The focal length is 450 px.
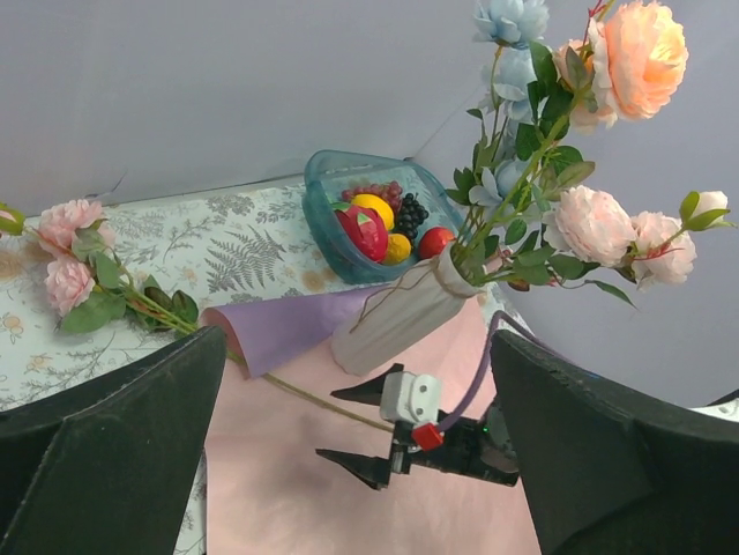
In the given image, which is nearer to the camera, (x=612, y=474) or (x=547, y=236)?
(x=612, y=474)

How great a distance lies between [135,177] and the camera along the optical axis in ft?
1.871

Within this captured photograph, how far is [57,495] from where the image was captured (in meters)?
0.068

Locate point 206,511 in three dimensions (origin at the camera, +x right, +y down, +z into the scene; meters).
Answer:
(-0.154, 0.229, 0.448)

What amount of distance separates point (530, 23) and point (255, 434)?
0.497m

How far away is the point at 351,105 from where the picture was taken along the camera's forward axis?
753 mm

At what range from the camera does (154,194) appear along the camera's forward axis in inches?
24.49

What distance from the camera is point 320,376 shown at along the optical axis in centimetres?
61.8

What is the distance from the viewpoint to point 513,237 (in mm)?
454

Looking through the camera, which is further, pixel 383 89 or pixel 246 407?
pixel 383 89

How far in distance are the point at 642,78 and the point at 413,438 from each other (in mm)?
307

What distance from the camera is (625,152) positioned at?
87.8cm

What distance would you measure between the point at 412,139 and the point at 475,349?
49.8 cm

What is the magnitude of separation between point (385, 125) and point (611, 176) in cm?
46.6

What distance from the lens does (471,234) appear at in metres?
0.507

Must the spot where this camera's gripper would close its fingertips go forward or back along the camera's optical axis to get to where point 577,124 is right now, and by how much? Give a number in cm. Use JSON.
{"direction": "forward", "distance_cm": 21.0}

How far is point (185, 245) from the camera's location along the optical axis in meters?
0.600

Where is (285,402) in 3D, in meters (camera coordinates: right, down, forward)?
(-0.093, 0.151, 0.564)

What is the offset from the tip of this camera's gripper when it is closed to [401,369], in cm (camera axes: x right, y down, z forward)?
(4.2, 6.8, 29.9)

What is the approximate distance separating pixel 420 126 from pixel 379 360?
0.603 metres

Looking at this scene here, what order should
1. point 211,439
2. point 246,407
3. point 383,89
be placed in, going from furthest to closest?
point 383,89
point 246,407
point 211,439

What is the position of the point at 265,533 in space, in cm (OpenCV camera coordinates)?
(-9.9, 26.2, 46.8)

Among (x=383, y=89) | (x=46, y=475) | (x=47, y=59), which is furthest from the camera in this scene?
(x=383, y=89)

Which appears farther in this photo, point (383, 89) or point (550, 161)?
point (383, 89)

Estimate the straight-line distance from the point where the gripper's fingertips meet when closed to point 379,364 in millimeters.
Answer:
499

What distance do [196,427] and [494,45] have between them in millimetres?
971

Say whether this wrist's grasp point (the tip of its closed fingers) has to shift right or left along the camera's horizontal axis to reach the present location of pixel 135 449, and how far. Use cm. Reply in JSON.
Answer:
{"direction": "left", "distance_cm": 4.4}
